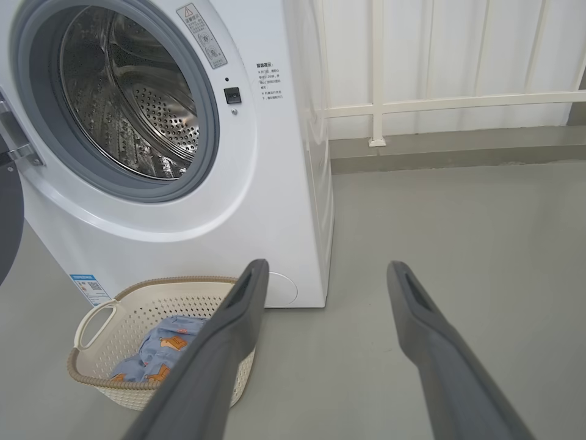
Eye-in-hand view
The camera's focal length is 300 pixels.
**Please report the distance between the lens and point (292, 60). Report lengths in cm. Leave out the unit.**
37.4

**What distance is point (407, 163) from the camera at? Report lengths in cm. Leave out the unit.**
112.5

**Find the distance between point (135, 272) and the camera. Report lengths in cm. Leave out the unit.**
64.0

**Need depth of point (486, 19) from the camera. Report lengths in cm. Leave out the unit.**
91.8

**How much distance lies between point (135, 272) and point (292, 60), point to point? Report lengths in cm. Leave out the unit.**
51.7

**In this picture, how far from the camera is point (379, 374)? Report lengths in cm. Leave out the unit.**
50.1

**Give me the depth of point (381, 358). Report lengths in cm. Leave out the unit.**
52.3

